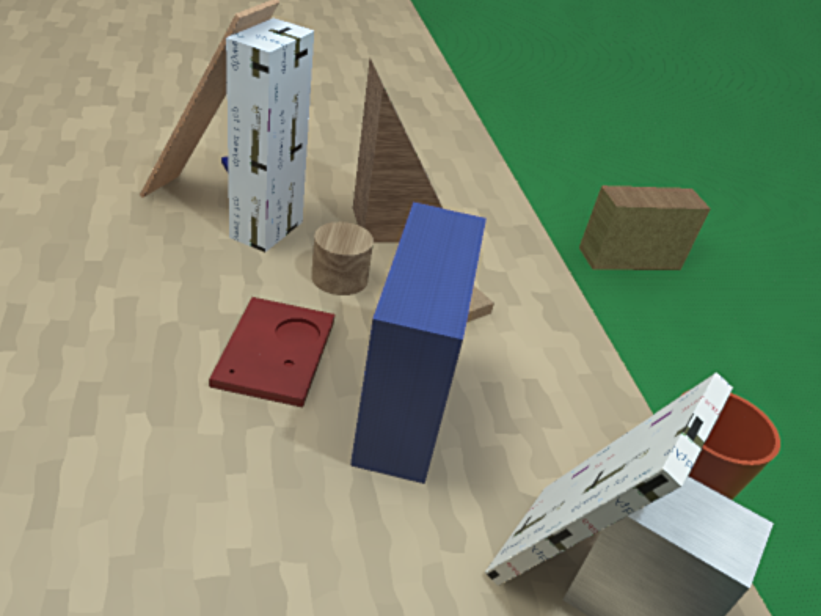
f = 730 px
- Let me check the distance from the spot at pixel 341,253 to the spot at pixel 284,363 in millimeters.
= 121
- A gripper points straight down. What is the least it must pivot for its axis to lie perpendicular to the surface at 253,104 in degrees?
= 90
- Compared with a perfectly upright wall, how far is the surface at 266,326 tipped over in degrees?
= 90
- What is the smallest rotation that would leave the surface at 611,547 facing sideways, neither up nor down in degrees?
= 0
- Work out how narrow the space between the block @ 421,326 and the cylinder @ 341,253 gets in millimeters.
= 71
